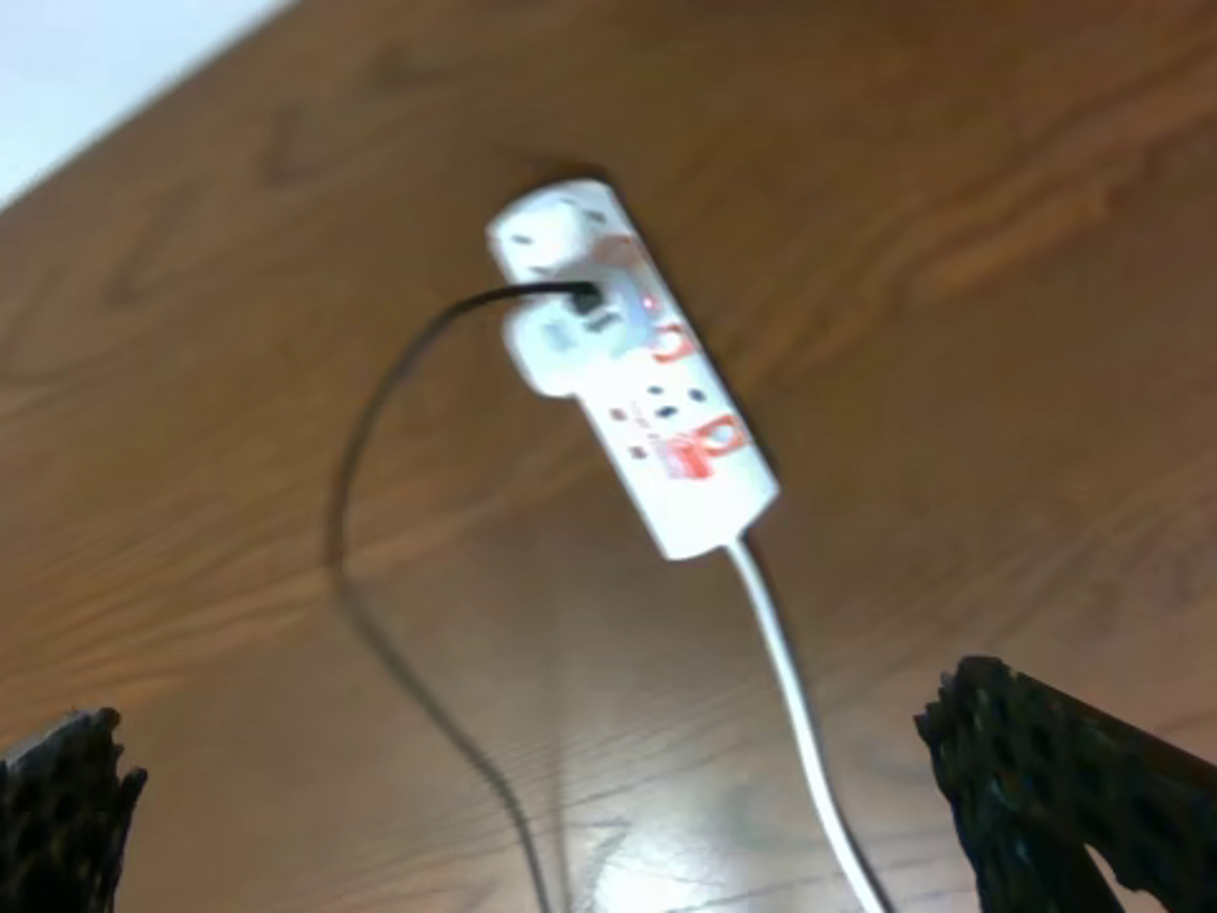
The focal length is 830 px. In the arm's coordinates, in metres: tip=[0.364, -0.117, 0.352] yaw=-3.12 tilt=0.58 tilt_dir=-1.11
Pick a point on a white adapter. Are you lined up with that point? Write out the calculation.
White adapter: pixel (609, 353)
Spot straight below the gripper: (679, 575)
Error right in the image ~ -0.029 m
Error up in the image ~ 0.109 m
Image right, in the arm's axes = (cos(yaw), sin(yaw)) = (cos(-3.12), sin(-3.12)) = (-1.000, -0.022)
Image up, in the arm's axes = (-sin(yaw), cos(yaw)) = (0.022, -1.000)
Move = error right * image right + error up * image up = -0.029 * (-1.000, -0.022) + 0.109 * (0.022, -1.000) = (0.031, -0.108) m
New position = tip + move = (0.364, -0.117) + (0.031, -0.108) = (0.395, -0.225) m
Length of the move = sqrt(0.031**2 + (-0.108)**2) = 0.112 m
Lined up (within 0.02 m)? 0.112 >= 0.02, so no
